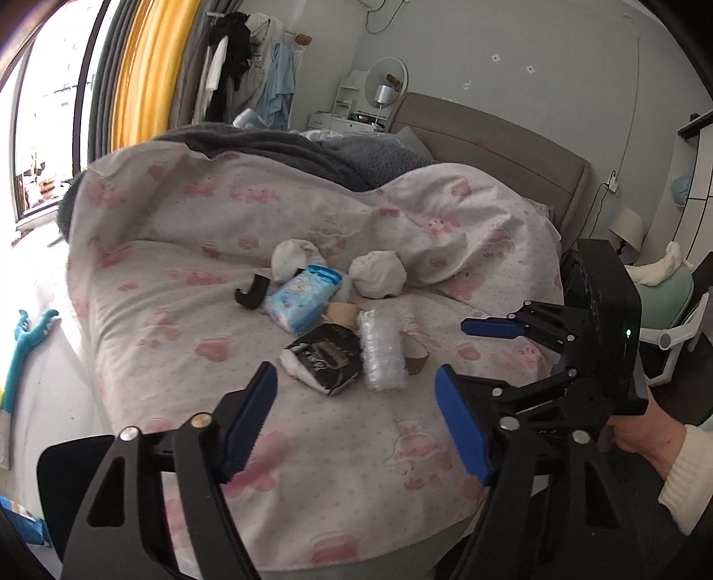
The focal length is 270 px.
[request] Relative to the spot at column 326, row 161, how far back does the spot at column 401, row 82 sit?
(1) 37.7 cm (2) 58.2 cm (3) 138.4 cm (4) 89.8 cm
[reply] (3) 138.4 cm
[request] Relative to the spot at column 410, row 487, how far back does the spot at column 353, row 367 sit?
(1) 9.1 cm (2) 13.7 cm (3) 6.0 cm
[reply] (3) 6.0 cm
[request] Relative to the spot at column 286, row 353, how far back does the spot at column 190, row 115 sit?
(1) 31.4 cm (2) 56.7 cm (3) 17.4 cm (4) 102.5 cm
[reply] (4) 102.5 cm
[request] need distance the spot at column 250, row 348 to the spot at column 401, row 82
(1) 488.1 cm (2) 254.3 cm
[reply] (2) 254.3 cm
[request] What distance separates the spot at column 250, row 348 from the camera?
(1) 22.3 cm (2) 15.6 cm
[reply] (1) 22.3 cm
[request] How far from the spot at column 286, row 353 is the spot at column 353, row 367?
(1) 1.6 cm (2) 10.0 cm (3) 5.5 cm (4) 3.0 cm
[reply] (3) 5.5 cm
